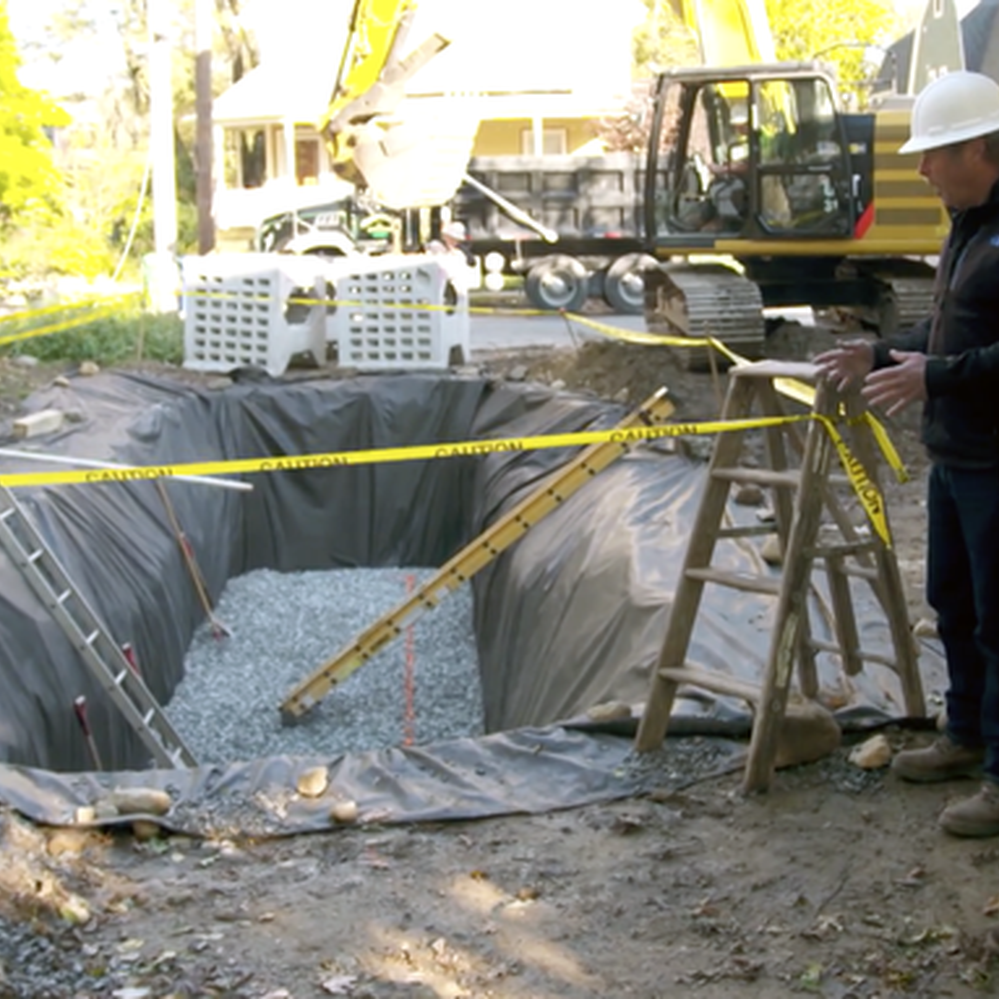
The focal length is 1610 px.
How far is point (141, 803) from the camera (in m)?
4.477
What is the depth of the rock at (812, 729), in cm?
471.9
